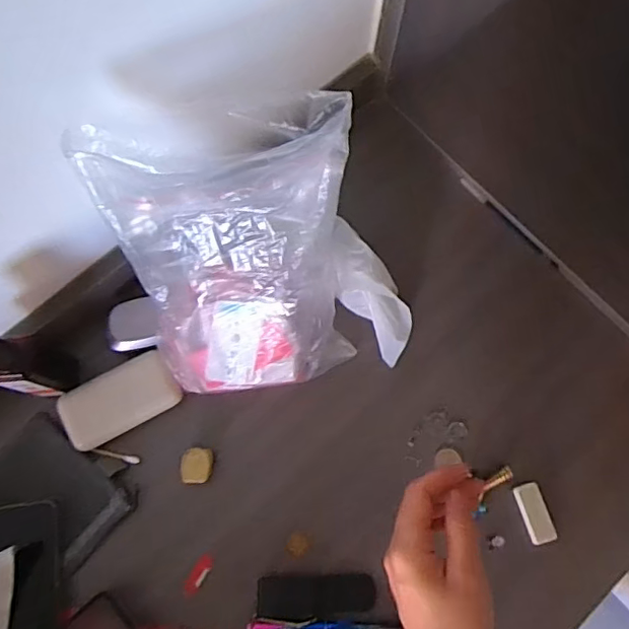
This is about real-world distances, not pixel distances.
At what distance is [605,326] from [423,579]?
314 millimetres

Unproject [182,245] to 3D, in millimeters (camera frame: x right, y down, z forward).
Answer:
(-91, -48, 394)

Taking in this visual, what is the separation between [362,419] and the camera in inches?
21.15

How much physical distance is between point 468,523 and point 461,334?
20.9 cm

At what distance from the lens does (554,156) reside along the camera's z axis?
0.600 m

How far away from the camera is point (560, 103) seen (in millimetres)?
621

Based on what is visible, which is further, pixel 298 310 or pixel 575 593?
pixel 575 593

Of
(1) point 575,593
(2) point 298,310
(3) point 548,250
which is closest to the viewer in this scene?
(2) point 298,310

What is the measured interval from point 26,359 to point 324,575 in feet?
1.000

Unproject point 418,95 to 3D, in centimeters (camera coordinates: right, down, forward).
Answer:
(10.8, -22.8, 59.5)

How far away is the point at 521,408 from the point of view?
0.524 meters

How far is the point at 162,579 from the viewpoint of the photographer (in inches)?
19.01

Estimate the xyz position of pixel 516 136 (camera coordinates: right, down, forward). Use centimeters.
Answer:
(21.4, -18.8, 60.4)

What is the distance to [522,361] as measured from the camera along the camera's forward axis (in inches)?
21.00

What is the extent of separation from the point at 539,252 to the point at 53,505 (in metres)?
0.512

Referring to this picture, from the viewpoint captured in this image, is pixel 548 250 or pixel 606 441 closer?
pixel 606 441

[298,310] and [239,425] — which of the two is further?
[239,425]

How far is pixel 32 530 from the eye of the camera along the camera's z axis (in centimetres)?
49.2

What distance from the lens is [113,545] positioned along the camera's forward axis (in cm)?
49.4

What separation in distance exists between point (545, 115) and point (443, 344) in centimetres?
28.3

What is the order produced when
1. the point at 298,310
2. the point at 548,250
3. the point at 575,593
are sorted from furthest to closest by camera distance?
the point at 548,250 > the point at 575,593 > the point at 298,310

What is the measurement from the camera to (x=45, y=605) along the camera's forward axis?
480 mm

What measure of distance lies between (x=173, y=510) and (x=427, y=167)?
0.408 meters
